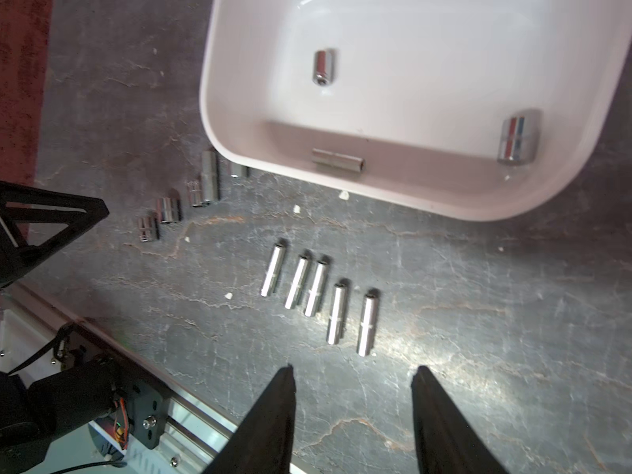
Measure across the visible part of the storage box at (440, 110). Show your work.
Real size ≈ 24.1 cm
Opposite edges: (200, 110), (608, 110)
Size in the image = 608 − 200 = 408 px
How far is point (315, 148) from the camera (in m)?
0.236
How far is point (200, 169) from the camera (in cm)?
29.0
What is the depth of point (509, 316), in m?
0.189
